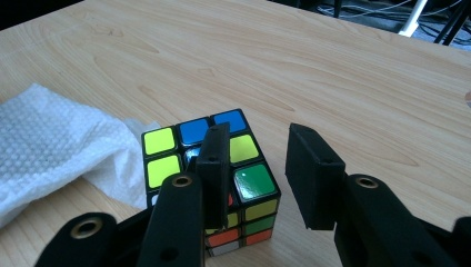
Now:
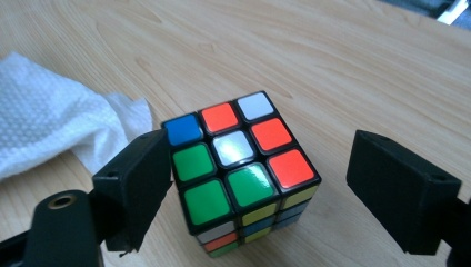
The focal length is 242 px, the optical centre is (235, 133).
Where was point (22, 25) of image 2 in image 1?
[18, 63]
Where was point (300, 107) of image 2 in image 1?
[303, 118]
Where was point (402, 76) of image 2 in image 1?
[387, 84]
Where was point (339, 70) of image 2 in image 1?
[331, 83]
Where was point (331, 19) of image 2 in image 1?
[315, 41]
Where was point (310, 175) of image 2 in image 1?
moved
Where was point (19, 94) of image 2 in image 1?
[38, 122]
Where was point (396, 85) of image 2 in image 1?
[383, 92]
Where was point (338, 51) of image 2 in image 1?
[327, 67]
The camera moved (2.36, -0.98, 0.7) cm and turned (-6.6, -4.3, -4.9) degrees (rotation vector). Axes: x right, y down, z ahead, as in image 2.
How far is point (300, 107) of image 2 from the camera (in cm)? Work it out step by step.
Same point in image 1: (303, 118)
Lens distortion: small
Without the rotation = (303, 118) rotated by (6.6, 4.3, 4.9) degrees = (326, 96)
Parallax in x = 326 - 300 = 26 px
Pixels from centre = 326 - 235 = 91 px
Depth = (focal length · move right - pixels from centre · move ahead) / parallax = (242 · 2.36 - 91 · 0.7) / 26 = (571.12 - 63.7) / 26 = 507.42 / 26 = 19.5 cm
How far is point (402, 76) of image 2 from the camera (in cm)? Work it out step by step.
Same point in image 1: (387, 84)
Lens distortion: small
Without the rotation = (387, 84) rotated by (6.6, 4.3, 4.9) degrees = (424, 66)
Parallax in x = 424 - 402 = 22 px
Pixels from centre = 424 - 235 = 189 px
Depth = (focal length · move right - pixels from centre · move ahead) / parallax = (242 · 2.36 - 189 · 0.7) / 22 = (571.12 - 132.3) / 22 = 438.82 / 22 = 19.9 cm
